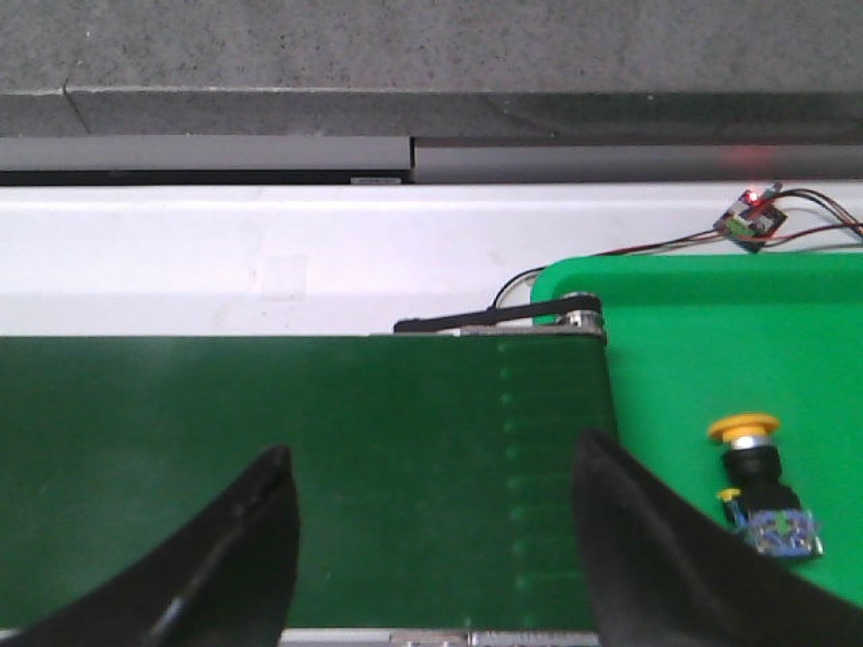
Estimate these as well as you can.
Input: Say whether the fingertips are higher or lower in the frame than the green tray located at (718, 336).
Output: lower
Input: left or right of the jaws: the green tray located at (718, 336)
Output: right
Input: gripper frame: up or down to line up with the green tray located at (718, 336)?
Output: down
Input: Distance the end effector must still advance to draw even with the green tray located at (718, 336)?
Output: 29.9cm
